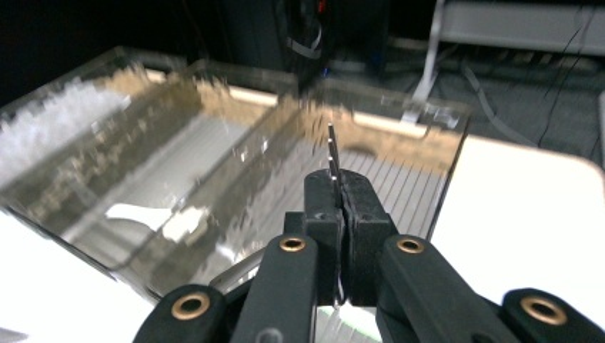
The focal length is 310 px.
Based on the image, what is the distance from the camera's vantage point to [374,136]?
355 millimetres

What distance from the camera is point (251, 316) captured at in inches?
1.96

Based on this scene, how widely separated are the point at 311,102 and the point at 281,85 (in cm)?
5.5

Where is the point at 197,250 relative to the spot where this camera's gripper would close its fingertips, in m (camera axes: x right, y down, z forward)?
(-0.101, 0.064, 0.162)

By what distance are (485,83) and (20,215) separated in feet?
6.143

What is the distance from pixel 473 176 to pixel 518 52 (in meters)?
1.917

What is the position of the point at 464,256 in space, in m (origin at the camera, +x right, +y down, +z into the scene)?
(0.139, 0.073, 0.265)

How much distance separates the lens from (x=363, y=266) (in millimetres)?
76

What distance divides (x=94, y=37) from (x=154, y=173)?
0.935 m

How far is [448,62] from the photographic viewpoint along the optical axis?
178.8cm

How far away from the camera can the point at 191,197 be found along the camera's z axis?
250 millimetres

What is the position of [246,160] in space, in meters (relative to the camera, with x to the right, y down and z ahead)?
(-0.052, -0.010, 0.291)

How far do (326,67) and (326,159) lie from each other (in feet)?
5.108

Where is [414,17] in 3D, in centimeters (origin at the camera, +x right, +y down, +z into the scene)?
(70.5, -96.3, 193.5)

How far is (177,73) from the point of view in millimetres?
405

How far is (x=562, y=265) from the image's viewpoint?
0.814ft

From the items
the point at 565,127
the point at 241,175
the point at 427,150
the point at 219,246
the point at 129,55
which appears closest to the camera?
the point at 241,175

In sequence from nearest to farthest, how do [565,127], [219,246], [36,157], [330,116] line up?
1. [219,246]
2. [330,116]
3. [36,157]
4. [565,127]

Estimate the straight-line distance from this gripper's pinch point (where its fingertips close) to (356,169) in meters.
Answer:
0.241

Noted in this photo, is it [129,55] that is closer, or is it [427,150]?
[427,150]

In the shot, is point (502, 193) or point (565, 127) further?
point (565, 127)

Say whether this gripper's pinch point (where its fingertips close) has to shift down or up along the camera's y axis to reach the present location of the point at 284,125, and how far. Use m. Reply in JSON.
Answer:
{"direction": "up", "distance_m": 0.052}

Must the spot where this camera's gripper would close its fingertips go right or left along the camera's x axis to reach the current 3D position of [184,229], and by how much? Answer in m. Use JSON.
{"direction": "left", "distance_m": 0.104}

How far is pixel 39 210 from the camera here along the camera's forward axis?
0.307 meters

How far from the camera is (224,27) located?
1393mm

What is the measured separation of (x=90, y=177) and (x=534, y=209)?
44.8 centimetres

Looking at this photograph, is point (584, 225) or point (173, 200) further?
point (173, 200)
